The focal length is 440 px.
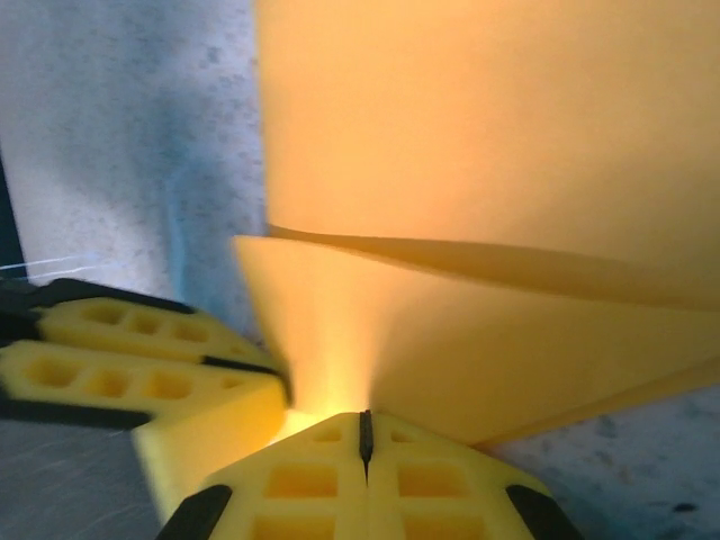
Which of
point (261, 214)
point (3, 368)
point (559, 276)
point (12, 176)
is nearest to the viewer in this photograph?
point (559, 276)

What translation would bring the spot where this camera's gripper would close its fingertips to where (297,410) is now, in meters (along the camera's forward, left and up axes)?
(0.025, 0.019, -0.002)

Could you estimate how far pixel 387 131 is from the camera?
0.078 m

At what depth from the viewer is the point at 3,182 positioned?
1.665 ft

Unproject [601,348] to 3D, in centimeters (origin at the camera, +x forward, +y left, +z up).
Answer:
(5.7, -3.1, -1.0)

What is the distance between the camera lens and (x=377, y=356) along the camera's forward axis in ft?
0.289

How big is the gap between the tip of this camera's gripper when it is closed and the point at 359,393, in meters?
0.009

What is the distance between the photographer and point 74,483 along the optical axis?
8.5cm

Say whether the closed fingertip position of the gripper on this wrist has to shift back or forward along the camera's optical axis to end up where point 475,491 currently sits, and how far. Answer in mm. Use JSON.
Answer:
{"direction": "back", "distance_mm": 32}

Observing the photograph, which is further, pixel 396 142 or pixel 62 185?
pixel 62 185

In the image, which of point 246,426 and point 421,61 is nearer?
point 421,61

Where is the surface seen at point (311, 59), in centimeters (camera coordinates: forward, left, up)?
(8.9, 1.0, 4.4)

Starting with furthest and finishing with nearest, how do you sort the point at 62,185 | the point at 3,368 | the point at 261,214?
1. the point at 62,185
2. the point at 261,214
3. the point at 3,368

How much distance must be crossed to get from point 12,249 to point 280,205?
1.957 feet

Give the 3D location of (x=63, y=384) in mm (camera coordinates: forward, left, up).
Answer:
(97, 66, -24)

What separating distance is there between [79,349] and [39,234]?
0.385 m

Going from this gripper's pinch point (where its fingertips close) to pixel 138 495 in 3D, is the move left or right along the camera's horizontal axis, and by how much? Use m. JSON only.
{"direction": "left", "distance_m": 0.047}

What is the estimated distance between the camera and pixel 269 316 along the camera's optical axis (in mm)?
117

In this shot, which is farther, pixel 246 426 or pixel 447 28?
pixel 246 426

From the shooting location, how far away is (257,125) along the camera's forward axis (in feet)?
0.356

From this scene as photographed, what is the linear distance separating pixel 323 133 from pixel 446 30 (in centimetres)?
3.3

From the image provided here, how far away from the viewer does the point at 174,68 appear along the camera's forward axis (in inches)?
5.32

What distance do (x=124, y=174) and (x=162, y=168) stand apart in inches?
1.84

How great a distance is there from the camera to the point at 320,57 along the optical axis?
3.44 inches

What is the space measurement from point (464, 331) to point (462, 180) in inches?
0.95

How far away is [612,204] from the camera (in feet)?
0.179

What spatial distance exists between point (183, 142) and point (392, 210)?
9.2cm
